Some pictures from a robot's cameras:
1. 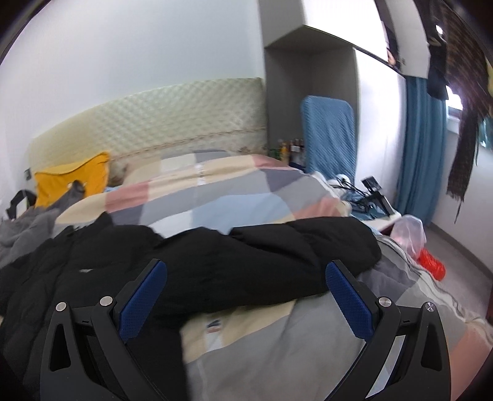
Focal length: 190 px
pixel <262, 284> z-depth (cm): 26.4
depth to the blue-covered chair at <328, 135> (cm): 82.4
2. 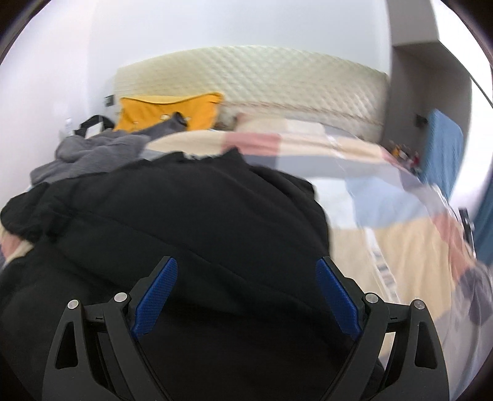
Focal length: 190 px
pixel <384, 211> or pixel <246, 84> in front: pixel <384, 211>
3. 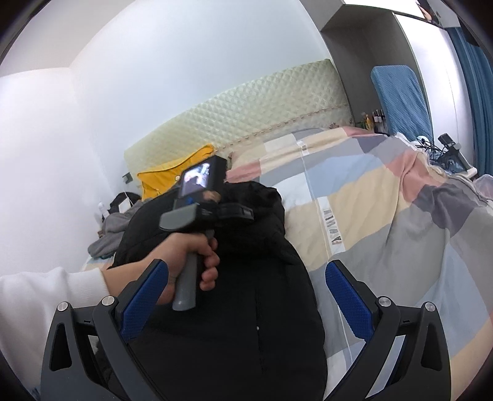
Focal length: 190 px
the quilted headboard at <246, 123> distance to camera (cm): 113.3
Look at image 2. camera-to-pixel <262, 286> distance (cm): 12.9
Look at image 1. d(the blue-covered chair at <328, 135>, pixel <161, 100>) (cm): 91.3
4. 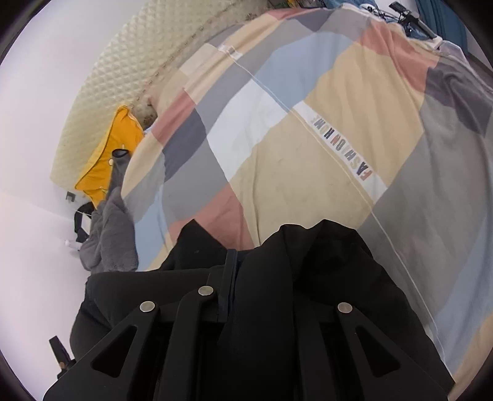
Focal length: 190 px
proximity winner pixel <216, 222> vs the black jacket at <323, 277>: black jacket at <323, 277>
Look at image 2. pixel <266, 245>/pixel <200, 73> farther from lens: pixel <200, 73>
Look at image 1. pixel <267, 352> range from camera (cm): 19.5
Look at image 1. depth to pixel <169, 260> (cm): 29.5
